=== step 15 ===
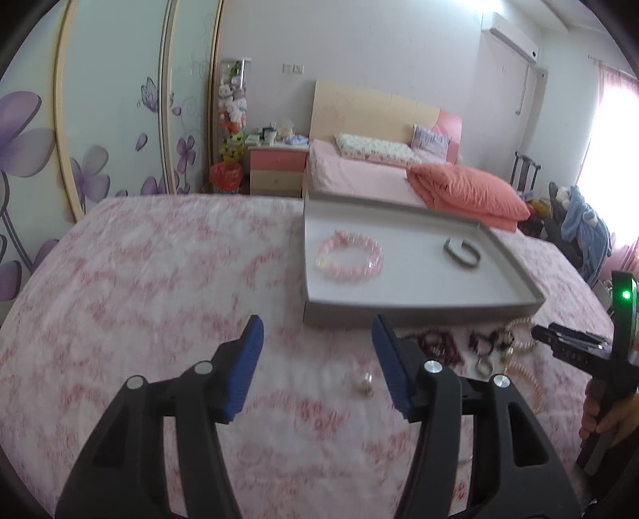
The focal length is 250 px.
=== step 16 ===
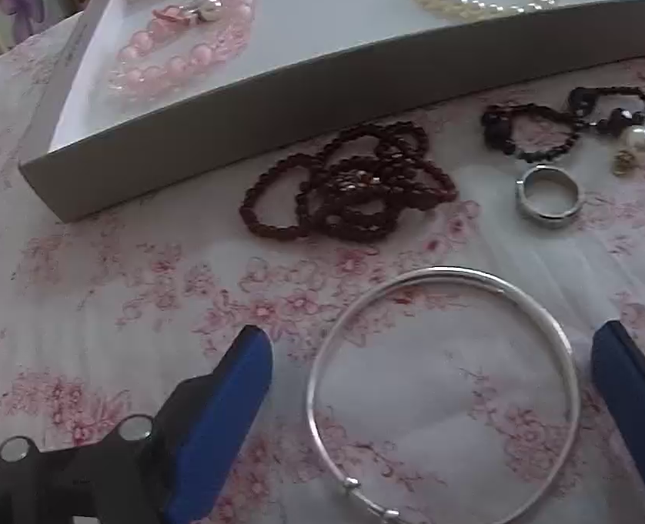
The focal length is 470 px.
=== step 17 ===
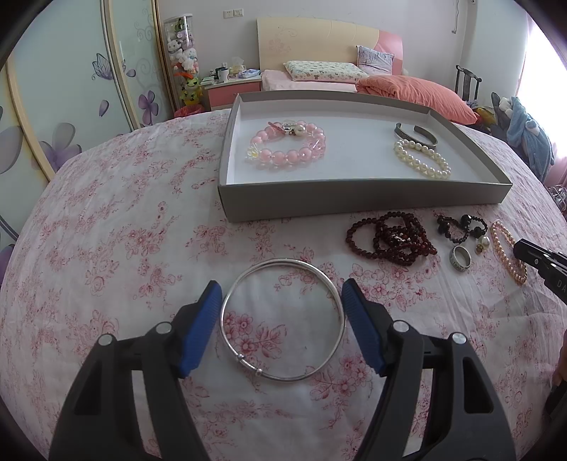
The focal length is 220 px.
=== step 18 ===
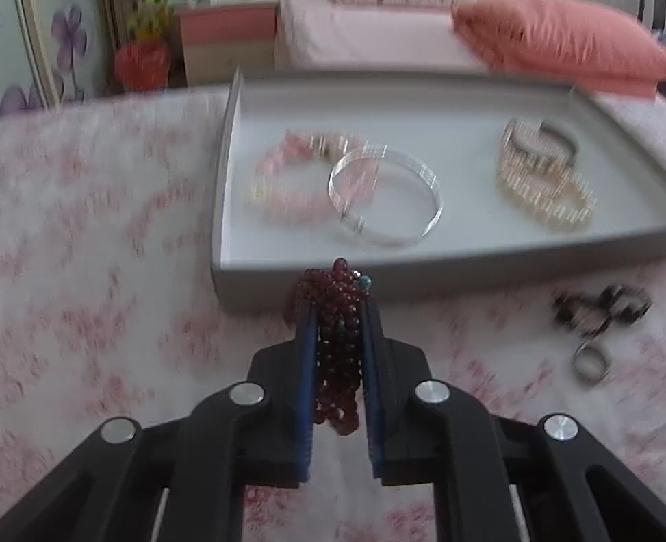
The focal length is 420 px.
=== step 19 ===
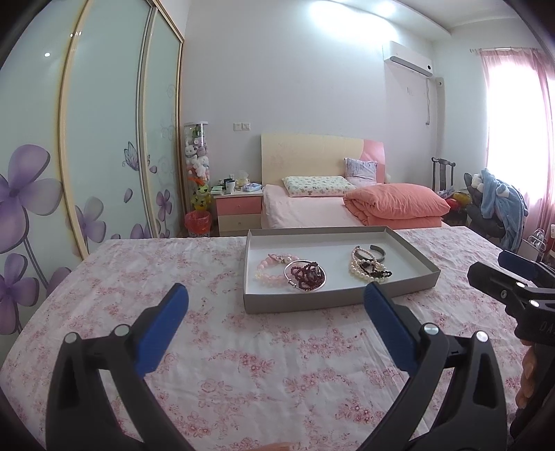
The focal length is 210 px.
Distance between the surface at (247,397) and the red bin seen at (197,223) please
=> 187.1 centimeters
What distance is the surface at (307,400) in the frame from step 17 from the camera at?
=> 8.4 centimeters
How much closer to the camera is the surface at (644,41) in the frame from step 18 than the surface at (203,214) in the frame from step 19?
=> 107.0 centimeters
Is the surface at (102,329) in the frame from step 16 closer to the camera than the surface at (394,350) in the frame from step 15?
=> nope
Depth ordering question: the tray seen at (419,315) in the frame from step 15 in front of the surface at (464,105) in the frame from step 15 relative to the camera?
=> yep
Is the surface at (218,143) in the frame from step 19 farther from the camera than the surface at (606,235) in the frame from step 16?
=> yep
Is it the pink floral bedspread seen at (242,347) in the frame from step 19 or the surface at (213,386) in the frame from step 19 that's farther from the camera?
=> the pink floral bedspread seen at (242,347) in the frame from step 19
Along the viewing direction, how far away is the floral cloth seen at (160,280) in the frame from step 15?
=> 21.7 centimeters
